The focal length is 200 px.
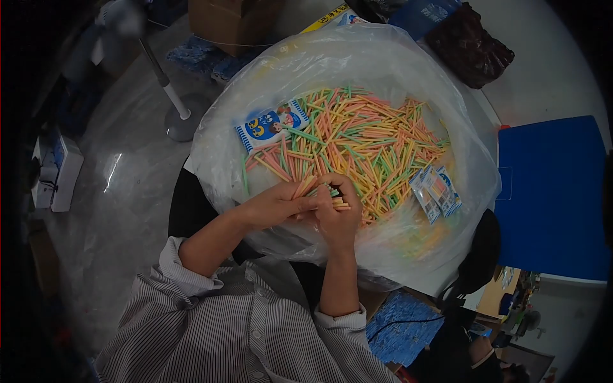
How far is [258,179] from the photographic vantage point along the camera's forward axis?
0.281 m

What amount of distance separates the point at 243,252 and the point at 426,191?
1.398 feet

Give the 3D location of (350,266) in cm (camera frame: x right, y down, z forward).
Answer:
(4.5, 9.7, 27.4)

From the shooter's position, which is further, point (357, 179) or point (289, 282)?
point (289, 282)

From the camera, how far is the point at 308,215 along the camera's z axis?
27.7cm

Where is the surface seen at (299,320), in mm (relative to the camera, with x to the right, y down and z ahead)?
(-33, 195, 273)

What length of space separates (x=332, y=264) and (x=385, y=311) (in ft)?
1.071

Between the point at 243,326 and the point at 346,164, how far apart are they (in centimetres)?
29.3

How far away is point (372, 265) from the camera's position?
329 mm

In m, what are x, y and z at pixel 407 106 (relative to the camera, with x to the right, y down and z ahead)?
(0.194, -0.210, 0.371)

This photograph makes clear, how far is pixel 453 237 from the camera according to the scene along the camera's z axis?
374 millimetres

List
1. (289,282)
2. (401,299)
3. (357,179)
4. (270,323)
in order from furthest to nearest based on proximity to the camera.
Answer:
(401,299), (289,282), (357,179), (270,323)

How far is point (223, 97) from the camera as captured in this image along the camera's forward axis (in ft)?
0.585

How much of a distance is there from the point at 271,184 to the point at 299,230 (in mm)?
82

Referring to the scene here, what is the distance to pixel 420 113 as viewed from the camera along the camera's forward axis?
391mm

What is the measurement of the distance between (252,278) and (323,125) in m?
0.300

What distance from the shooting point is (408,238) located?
1.136 ft

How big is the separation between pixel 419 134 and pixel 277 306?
1.430 feet

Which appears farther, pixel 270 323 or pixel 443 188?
pixel 443 188

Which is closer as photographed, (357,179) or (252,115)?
(252,115)

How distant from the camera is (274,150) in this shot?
0.284 m

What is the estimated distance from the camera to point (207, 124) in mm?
189

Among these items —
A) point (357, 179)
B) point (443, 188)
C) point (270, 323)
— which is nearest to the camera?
point (270, 323)
